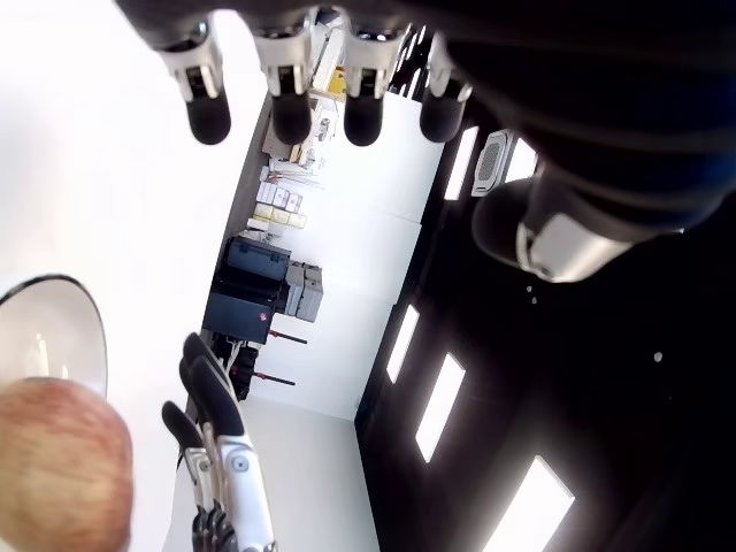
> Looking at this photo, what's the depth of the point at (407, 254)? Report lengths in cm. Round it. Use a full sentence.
The point at (407, 254) appears at a camera distance of 501 centimeters.
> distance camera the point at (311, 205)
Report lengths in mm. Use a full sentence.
The point at (311, 205) lies at roughly 4583 millimeters from the camera.
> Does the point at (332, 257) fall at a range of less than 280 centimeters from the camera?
No
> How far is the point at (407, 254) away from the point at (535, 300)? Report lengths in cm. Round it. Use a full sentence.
A string stretched from the point at (407, 254) to the point at (535, 300) would measure 178 centimeters.
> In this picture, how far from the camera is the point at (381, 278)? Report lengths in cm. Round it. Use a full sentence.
The point at (381, 278) has a depth from the camera of 502 centimeters.
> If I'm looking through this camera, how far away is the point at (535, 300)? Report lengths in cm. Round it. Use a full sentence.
The point at (535, 300) lies at roughly 351 centimeters from the camera.
